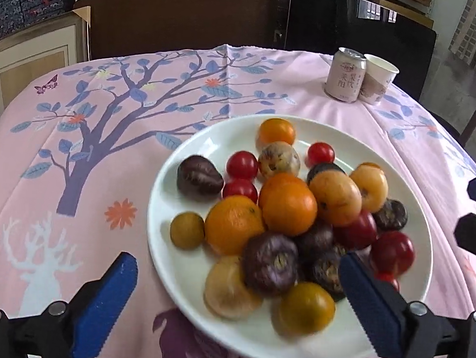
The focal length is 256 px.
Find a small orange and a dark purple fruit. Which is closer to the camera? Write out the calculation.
Small orange: pixel (277, 131), depth ≈ 26.7 cm
Dark purple fruit: pixel (198, 175), depth ≈ 21.0 cm
Comparison: 21.0 < 26.7
Closer: dark purple fruit
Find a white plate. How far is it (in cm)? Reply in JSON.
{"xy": [324, 347], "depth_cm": 14.0}
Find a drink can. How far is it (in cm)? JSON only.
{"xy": [345, 79], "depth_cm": 39.3}
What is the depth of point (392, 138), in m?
0.353
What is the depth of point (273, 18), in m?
0.971
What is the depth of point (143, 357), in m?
0.140
